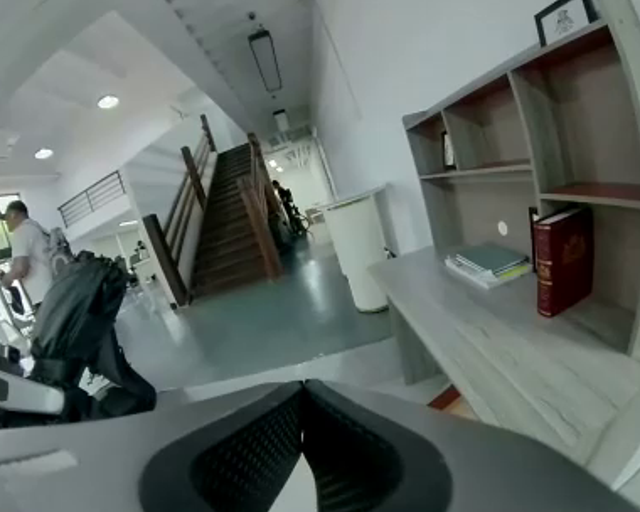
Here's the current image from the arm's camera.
From where this photo was taken, how far away is the point at 411,103 in cm? Leave out the unit.
112

From where this photo was taken, how far away is the point at 344,278 in cm? Leave out the unit.
239

From where this photo was taken, how far away is the point at 238,103 in cm? Leave out the unit.
331

From where this photo was taken, how far away is the point at 167,256 in cm? Leave out the unit.
300

From where this photo was taken, how far away is the point at 293,66 in cm? Leave out the unit.
280

